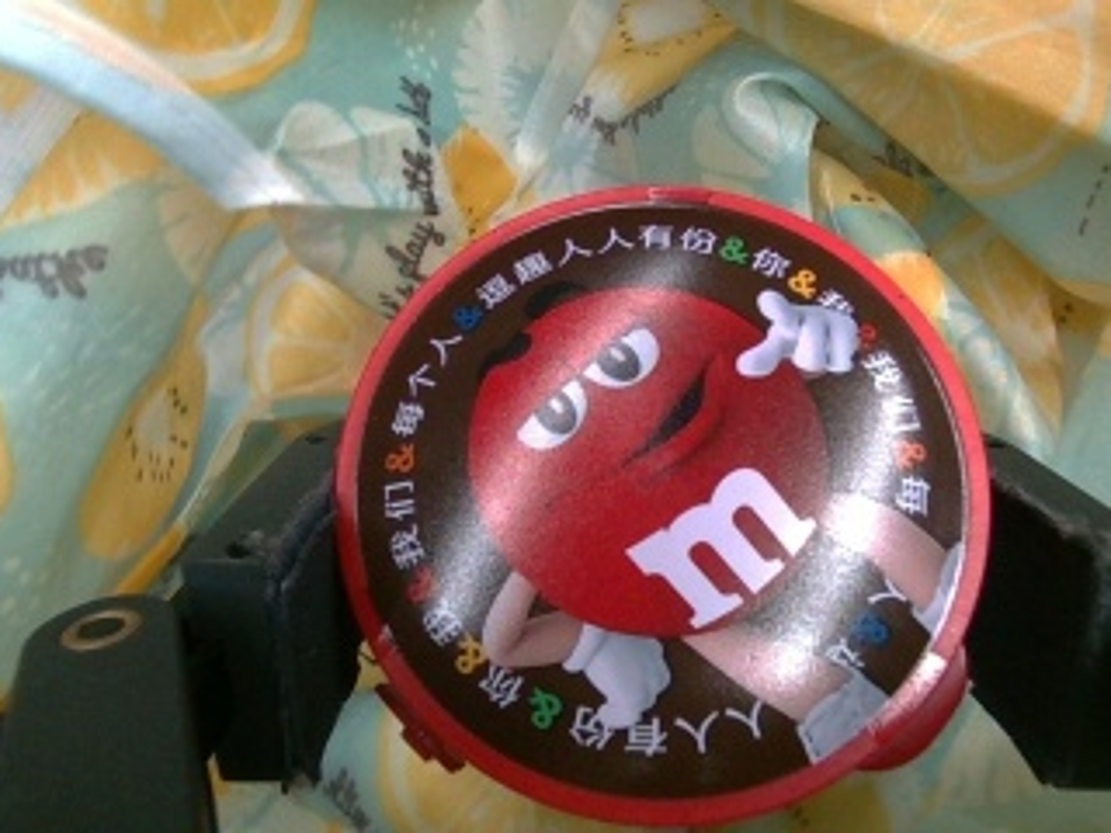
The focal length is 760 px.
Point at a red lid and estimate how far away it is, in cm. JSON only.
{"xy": [661, 477], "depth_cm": 6.4}
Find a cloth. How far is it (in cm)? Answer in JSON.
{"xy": [164, 185], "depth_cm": 9.1}
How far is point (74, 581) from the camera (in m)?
0.107
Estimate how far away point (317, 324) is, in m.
0.159
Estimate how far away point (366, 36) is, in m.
0.109
